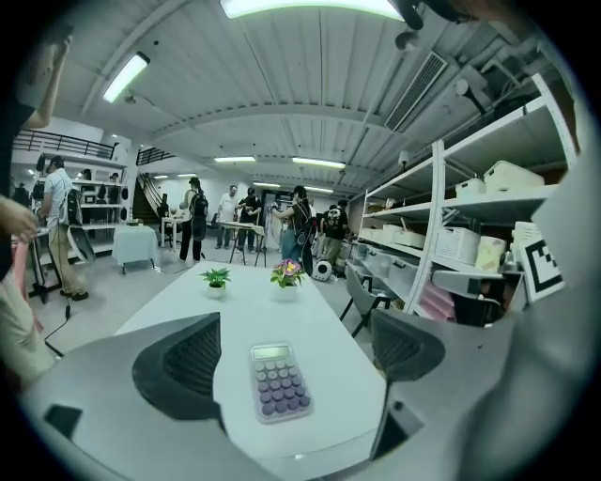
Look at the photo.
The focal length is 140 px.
Between the spot at x=315, y=130 and the spot at x=268, y=316, how far is it in centimeters?
311 cm
The spot at x=224, y=153 is how far from the spot at x=273, y=275 in centimeters?
483 cm
Judging by depth only, is the spot at x=273, y=275 nearer to the viewer than the spot at x=268, y=316? Write 1 for yes and 0 for no.
0
